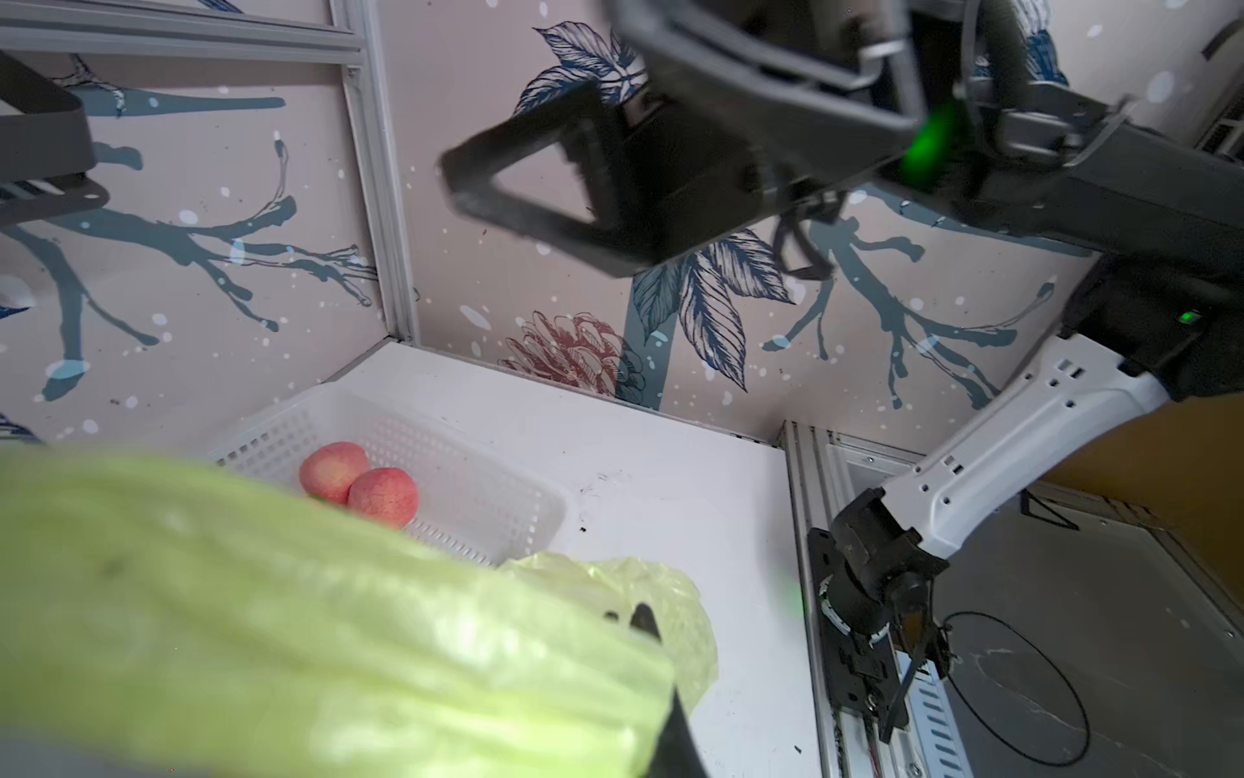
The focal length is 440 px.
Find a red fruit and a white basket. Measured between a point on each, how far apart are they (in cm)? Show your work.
Red fruit: pixel (339, 463), depth: about 47.2 cm
White basket: pixel (494, 514), depth: about 47.7 cm
Difference in the image plane: about 17.5 cm
Depth difference = 47.7 - 47.2 = 0.5 cm
Straight-line distance = sqrt(difference in the image plane^2 + depth difference^2) = sqrt(17.5^2 + 0.5^2) = 17.5 cm
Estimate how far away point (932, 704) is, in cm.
42.2
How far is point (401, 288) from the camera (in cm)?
79.6
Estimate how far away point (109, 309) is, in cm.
44.7
